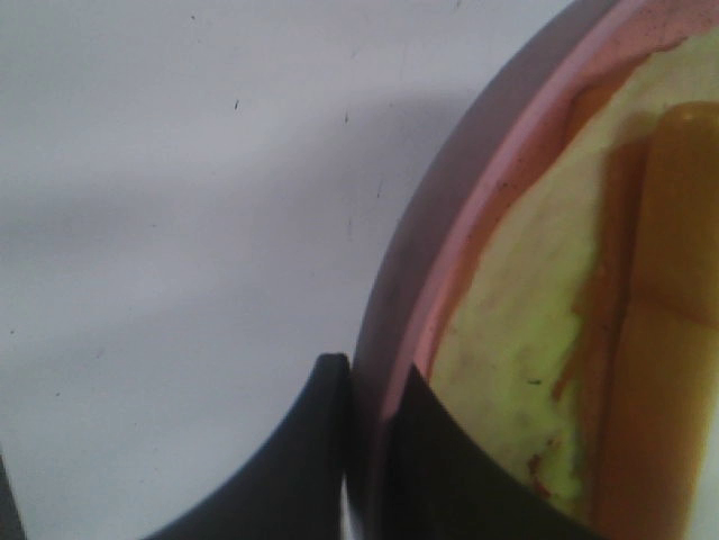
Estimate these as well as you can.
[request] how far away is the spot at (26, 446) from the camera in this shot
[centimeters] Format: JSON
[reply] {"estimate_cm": 23.9}
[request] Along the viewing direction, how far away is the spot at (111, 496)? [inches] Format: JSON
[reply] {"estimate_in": 10.5}
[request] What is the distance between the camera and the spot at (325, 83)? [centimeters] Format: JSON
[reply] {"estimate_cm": 25.8}
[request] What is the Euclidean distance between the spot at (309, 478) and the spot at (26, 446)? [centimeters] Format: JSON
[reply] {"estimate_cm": 22.1}
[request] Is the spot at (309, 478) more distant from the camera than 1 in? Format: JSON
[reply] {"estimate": true}
